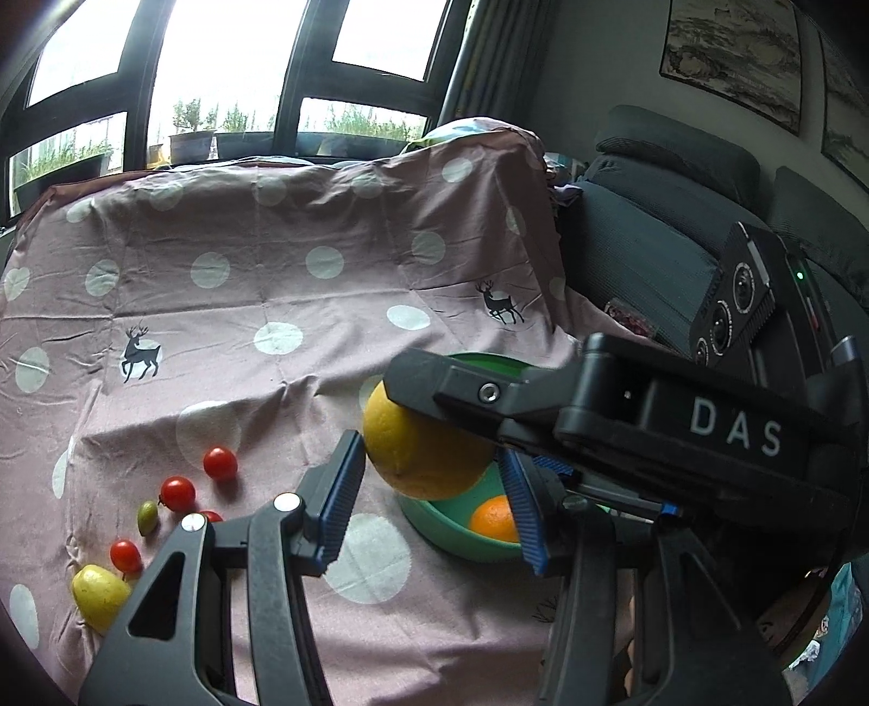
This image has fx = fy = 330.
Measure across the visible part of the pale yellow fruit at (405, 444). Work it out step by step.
True span ≈ 4.4 cm
Edge pixels: (363, 421), (474, 484)
Span in the image = sqrt((474 - 363)^2 + (484 - 421)^2) = 128 px
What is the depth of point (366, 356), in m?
0.398
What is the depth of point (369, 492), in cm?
23.4
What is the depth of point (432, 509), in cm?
19.5
